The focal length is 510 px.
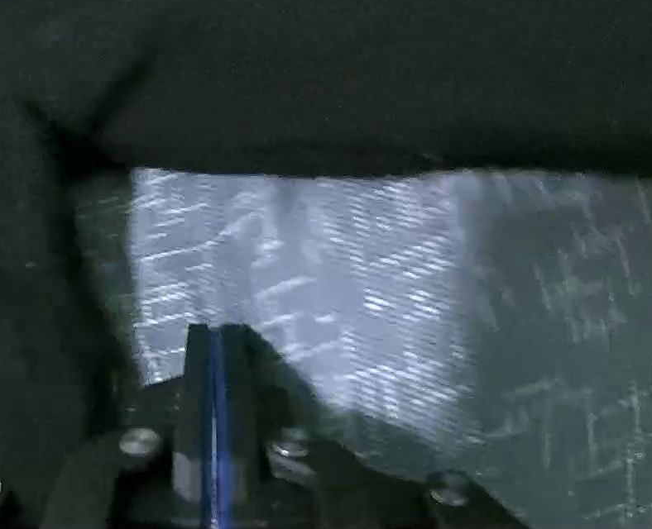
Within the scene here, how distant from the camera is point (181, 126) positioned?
108 millimetres

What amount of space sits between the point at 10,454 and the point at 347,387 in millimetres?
83

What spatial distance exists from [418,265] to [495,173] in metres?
0.024

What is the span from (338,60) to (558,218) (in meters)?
0.055

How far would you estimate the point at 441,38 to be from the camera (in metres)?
0.098

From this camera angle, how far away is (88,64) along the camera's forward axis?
11.1 cm

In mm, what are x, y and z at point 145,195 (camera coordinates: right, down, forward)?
(-41, -16, 111)

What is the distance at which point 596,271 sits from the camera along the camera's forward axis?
3.38 inches

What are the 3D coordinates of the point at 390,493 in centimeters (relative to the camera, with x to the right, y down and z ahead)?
(1.2, 3.6, 7.4)

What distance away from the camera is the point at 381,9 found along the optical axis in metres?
0.102

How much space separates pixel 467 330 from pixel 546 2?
73 mm

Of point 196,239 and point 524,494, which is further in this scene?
point 196,239

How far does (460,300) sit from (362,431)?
0.029m

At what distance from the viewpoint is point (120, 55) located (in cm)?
10.9

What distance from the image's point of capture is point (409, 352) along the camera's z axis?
0.091 m

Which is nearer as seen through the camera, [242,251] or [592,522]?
[592,522]

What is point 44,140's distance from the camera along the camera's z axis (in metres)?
0.114

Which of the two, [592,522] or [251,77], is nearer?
[592,522]

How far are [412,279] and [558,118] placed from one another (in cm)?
4.4

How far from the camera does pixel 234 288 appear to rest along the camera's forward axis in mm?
101

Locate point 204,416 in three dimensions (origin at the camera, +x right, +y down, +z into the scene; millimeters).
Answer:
(-20, 26, 83)
